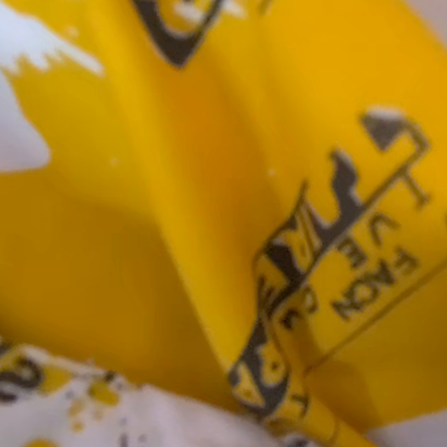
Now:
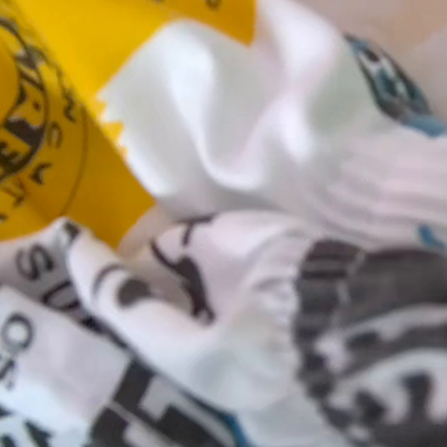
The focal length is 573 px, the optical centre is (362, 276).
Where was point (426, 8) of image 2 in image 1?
out of view
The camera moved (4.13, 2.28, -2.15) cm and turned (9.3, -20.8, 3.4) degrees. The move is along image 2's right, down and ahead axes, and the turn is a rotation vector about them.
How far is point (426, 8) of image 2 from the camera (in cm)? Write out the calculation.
Same point in image 1: out of view, so can't triangulate
Depth by eye ≈ 8.6 cm
